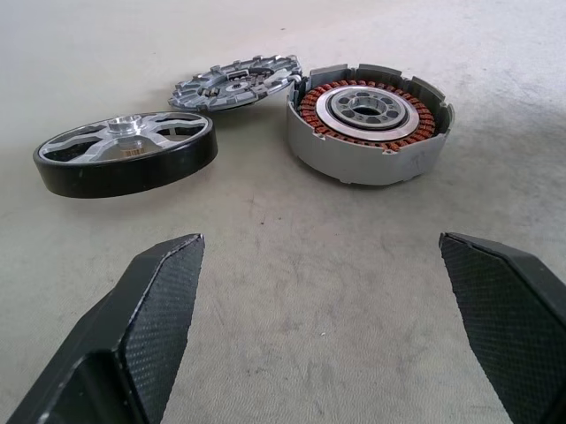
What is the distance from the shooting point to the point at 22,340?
0.391ft

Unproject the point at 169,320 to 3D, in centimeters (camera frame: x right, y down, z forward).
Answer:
(-2.5, 2.3, 7.5)

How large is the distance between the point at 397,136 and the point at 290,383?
133 mm

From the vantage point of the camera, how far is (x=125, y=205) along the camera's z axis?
6.53 inches

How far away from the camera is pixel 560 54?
0.31 meters

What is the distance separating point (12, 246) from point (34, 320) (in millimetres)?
42

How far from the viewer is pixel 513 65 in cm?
29.4

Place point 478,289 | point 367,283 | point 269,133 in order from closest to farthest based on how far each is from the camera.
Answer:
point 478,289
point 367,283
point 269,133

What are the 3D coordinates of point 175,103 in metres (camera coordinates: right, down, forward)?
(-0.068, -0.070, 0.216)

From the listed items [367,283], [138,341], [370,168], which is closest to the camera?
[138,341]

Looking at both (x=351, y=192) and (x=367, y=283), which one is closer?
(x=367, y=283)

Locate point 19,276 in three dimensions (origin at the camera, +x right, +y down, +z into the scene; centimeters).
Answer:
(-10.6, 2.5, 13.7)

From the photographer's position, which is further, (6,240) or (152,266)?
(6,240)

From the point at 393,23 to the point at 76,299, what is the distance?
376mm

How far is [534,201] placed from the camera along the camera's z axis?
17.7 cm

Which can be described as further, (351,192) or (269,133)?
(269,133)

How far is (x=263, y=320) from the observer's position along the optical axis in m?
0.13

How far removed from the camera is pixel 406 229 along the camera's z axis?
16.4 centimetres

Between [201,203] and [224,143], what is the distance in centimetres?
5.1

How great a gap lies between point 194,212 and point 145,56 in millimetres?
183

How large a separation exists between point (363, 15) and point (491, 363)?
0.39 m

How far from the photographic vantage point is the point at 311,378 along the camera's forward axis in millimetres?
114

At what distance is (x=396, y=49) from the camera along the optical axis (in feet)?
1.02
